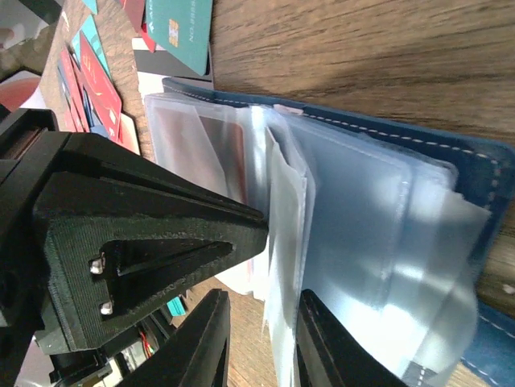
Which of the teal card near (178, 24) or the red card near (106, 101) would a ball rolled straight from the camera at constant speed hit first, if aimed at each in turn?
the teal card
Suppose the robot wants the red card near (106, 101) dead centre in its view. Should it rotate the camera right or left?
left
